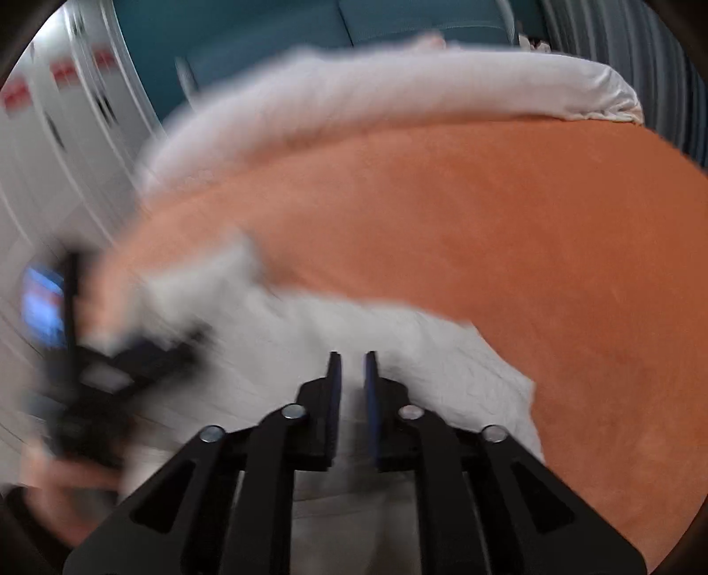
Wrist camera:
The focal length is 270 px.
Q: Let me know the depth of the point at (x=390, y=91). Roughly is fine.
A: About 19 in.
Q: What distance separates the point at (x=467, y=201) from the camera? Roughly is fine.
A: Roughly 10 in from the viewpoint.
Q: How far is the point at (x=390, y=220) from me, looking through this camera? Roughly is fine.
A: Looks like 10 in.
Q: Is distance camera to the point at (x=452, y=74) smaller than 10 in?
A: No
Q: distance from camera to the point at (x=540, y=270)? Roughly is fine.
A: Its depth is about 7 in.
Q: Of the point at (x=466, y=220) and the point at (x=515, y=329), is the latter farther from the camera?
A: No
